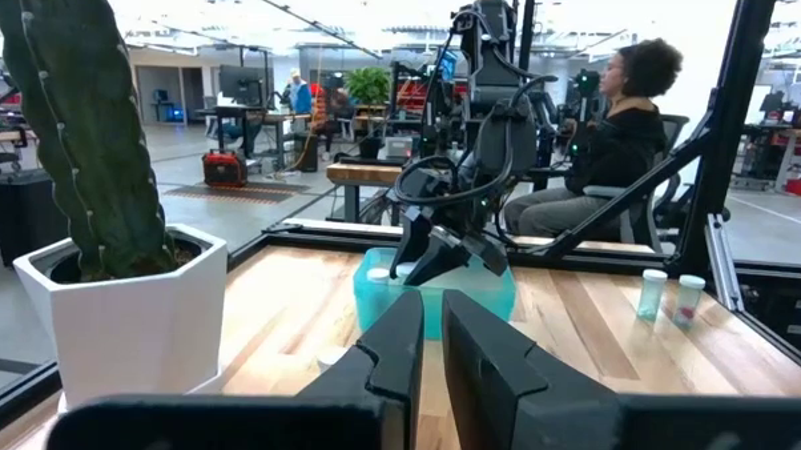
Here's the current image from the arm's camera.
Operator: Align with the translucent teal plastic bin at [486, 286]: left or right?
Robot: right
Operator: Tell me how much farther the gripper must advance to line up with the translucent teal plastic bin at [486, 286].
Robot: Something like 35.1cm.
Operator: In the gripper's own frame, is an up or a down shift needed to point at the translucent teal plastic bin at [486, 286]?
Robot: The gripper should go down.
